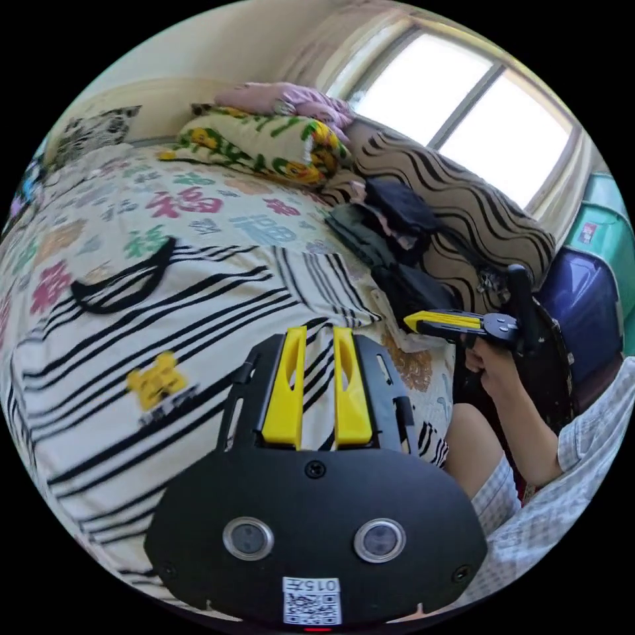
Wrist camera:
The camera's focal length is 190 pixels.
Question: depth from camera for the spot at (188, 448)
(Unit: inches) No need to be exact. Leave out the unit.
Answer: 6

Question: i need the depth for the spot at (171, 403)
(Unit: inches) No need to be exact. Leave out the unit.
Answer: 7

Question: depth from camera for the spot at (433, 434)
(Unit: inches) No need to be exact. Leave out the unit.
Answer: 13

Question: Tell me whether the spot at (219, 294) is closer to the camera than the spot at (392, 179).
Answer: Yep.

Question: how far is the spot at (433, 434) from the spot at (219, 294) in real life
(Unit: inches) No need to be exact. Leave out the unit.
Answer: 22

Question: Say the depth of the spot at (288, 215). (Unit: inches) No need to be exact. Leave out the unit.
Answer: 25

Question: i need the depth for the spot at (264, 245)
(Unit: inches) No need to be exact. Leave out the unit.
Answer: 18

